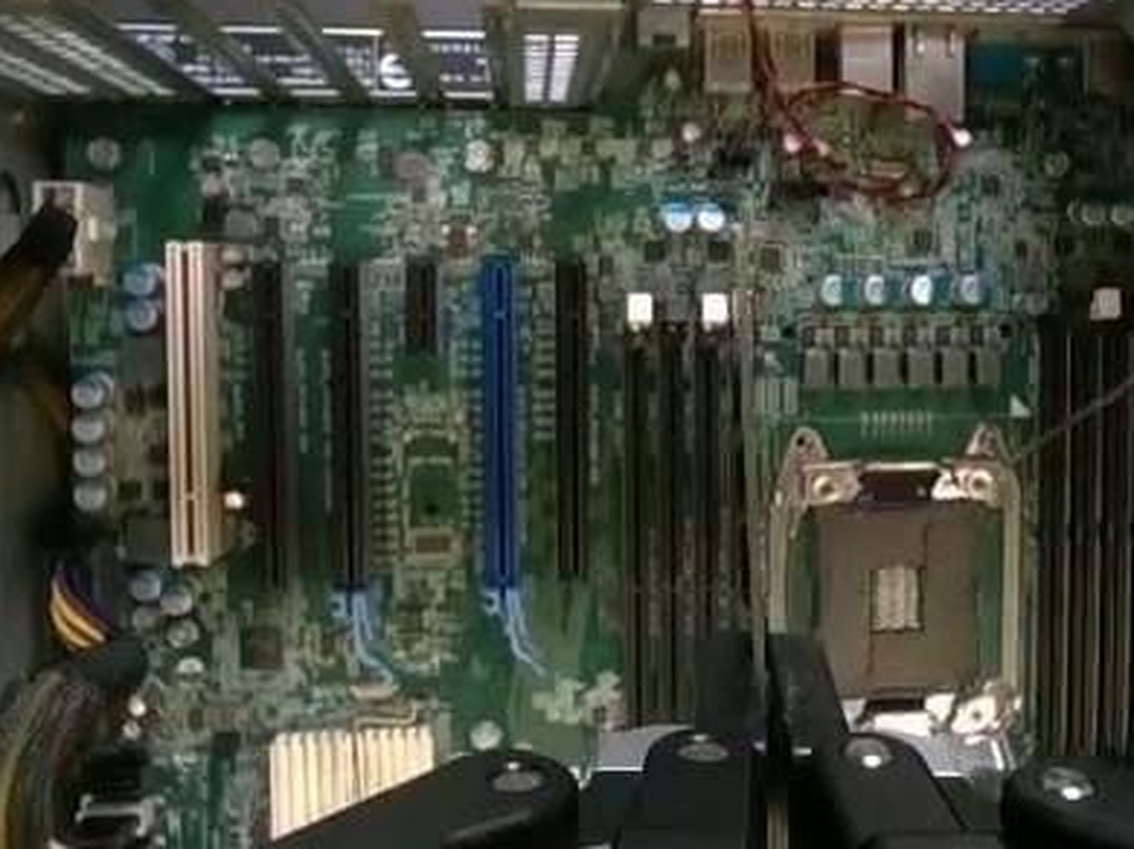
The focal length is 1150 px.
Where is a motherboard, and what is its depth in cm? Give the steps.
Pixel: (481, 408)
Endpoints: (70, 498), (1066, 410)
Apparent size = √((1066 - 70)² + (498 - 410)²) = 1000 px
True size ≈ 28.5 cm
Distance = focal length · true size / apparent size = 1150 · 28.5 / 1000 = 32.8 cm
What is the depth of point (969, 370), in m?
0.341
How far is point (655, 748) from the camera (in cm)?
11.1
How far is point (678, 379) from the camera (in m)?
0.330
